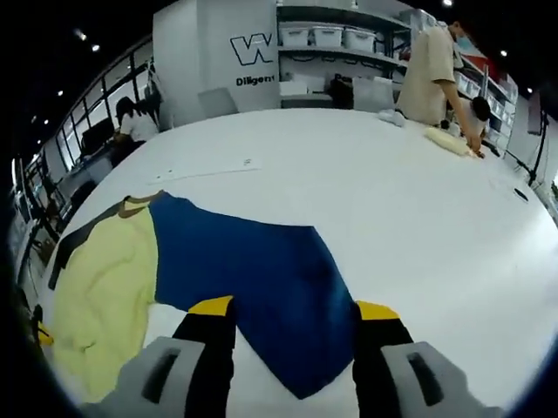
Judging by depth only, is the thin strip at <214, 167> nearer to the viewer than the blue sleeve at <261, 279>? (yes/no)
Answer: No
does the camera sit more than 56 cm from pixel <362, 88>
(yes/no)
Answer: Yes
what depth is pixel <211, 84> at
Answer: 176.9 cm
Estimate depth: pixel <211, 72>.
Answer: 166.7 cm
